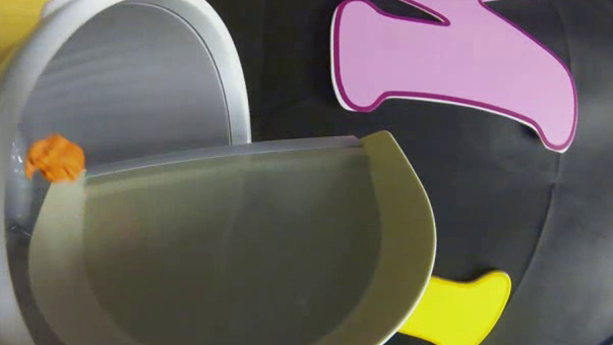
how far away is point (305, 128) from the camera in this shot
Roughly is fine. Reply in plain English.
Relative to the camera, point (305, 128) sits at a depth of 16 inches.

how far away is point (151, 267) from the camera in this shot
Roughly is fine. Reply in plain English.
Relative to the camera, point (151, 267) sits at a depth of 5 inches.

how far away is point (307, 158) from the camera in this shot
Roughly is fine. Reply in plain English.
Relative to the camera, point (307, 158) sits at a depth of 7 inches.

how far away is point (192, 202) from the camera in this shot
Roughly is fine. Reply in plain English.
Relative to the camera, point (192, 202) sits at a depth of 6 inches.

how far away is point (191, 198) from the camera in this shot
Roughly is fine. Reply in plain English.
Relative to the camera, point (191, 198) sits at a depth of 6 inches.

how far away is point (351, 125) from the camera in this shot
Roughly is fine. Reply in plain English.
Relative to the camera, point (351, 125) sits at a depth of 15 inches.

